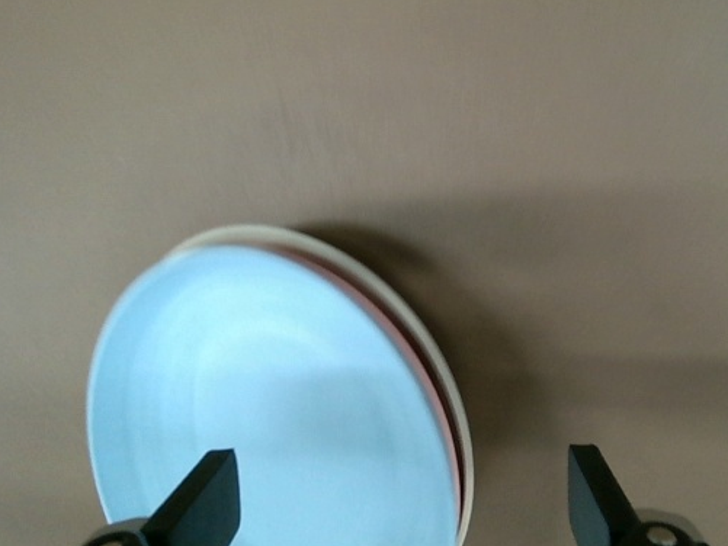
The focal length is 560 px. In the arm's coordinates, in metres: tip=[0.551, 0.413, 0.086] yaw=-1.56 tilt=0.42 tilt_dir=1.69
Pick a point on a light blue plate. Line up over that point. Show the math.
Light blue plate: pixel (228, 346)
Spot straight below the gripper: (487, 369)
Gap right in the image: about -0.119 m
Gap up in the image: about 0.002 m
Image right, in the arm's axes = (cos(yaw), sin(yaw)) = (cos(-1.56), sin(-1.56)) = (0.011, -1.000)
Image up, in the arm's axes = (-sin(yaw), cos(yaw)) = (1.000, 0.011)
Move = gap right * image right + gap up * image up = -0.119 * (0.011, -1.000) + 0.002 * (1.000, 0.011) = (0.001, 0.119) m
New position = tip + move = (0.551, 0.413) + (0.001, 0.119) = (0.552, 0.532) m
Length of the move = sqrt(0.001^2 + 0.119^2) = 0.119 m
Lined up before the move (within 0.02 m)? 0.119 >= 0.02, so no
